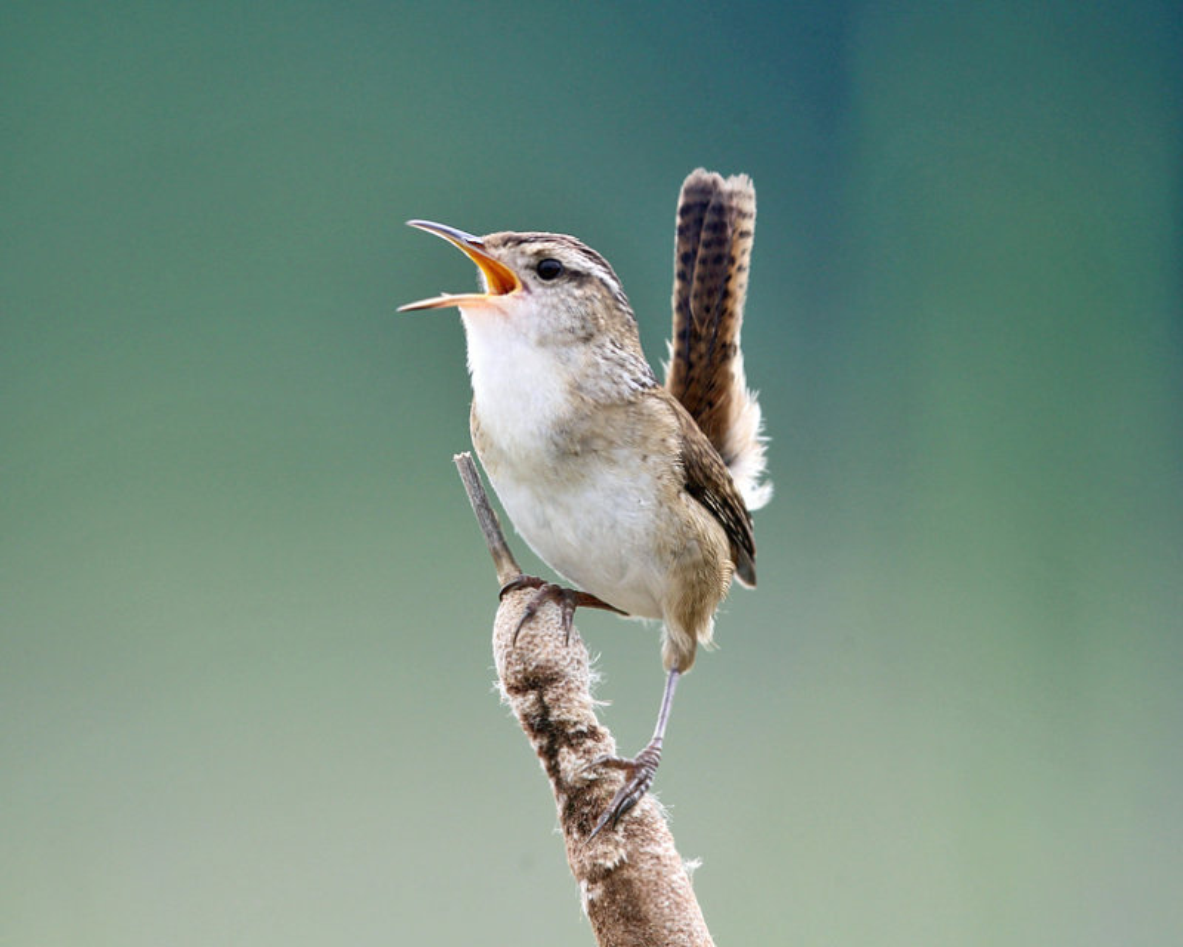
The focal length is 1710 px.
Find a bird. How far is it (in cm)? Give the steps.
Location: (618, 429)
Edges: (595, 252), (642, 796)
Apparent span = √((642 − 595)² + (796 − 252)²) = 546 px
True span ≈ 7.5 cm
Depth = focal length × true span ÷ apparent span = 1710 × 7.5 ÷ 546 = 23.5 cm
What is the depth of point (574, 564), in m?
0.233
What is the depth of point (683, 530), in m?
0.238
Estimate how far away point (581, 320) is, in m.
0.231
